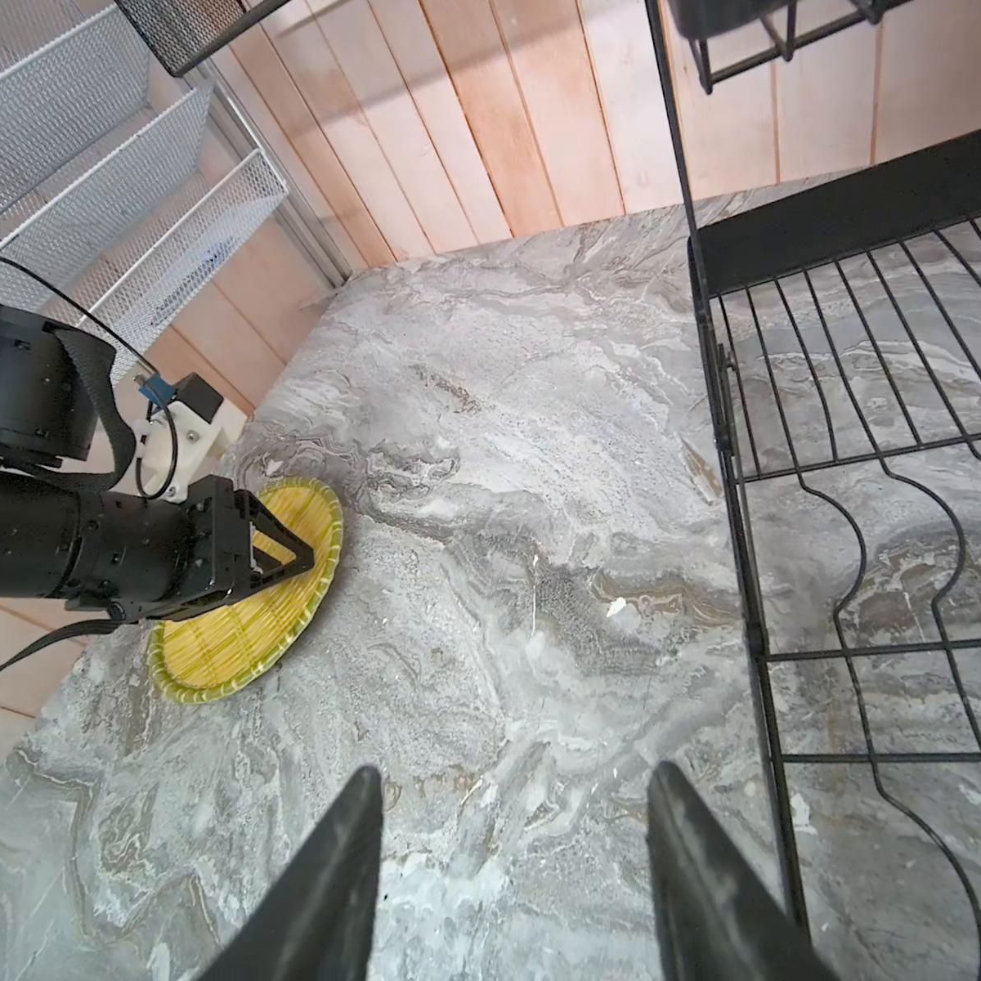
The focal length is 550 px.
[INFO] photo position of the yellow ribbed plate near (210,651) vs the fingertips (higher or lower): higher
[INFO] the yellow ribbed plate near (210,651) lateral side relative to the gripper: left
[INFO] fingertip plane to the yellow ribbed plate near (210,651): 24.9 cm
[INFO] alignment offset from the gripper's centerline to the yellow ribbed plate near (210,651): 21.8 cm left and 19.9 cm down
